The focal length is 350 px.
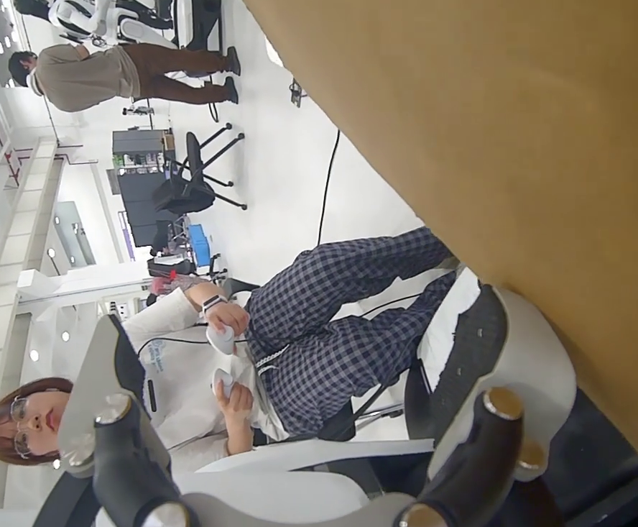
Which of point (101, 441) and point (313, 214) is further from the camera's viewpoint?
point (313, 214)

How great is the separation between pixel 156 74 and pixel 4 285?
4037 millimetres

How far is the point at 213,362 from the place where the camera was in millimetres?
825

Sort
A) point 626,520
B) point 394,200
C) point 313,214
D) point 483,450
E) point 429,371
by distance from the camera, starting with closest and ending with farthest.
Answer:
point 483,450
point 626,520
point 429,371
point 394,200
point 313,214

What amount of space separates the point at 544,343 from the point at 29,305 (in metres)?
6.167

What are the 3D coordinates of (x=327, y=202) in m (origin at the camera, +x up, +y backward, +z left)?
(0.282, -1.650, -0.023)

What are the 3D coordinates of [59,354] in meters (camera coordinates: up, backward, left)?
(-1.289, -4.590, 3.744)

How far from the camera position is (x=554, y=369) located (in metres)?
0.074

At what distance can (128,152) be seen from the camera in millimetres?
4782

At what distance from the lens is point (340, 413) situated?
0.767 m

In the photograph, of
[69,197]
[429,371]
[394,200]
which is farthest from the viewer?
[69,197]

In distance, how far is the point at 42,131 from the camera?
521.8 cm

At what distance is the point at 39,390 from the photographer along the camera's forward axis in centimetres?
67.8

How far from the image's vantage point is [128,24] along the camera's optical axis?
251.5 centimetres

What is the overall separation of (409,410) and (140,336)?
0.649m

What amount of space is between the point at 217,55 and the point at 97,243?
425.6 cm

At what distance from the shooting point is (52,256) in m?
5.072

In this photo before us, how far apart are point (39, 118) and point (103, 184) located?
1.300m

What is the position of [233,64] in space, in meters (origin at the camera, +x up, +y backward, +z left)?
(1.423, -2.524, 0.627)

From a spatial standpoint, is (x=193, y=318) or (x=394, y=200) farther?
(x=394, y=200)

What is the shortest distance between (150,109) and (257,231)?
344.2 centimetres

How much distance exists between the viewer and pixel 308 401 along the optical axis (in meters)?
0.747

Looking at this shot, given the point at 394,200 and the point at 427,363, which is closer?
the point at 427,363
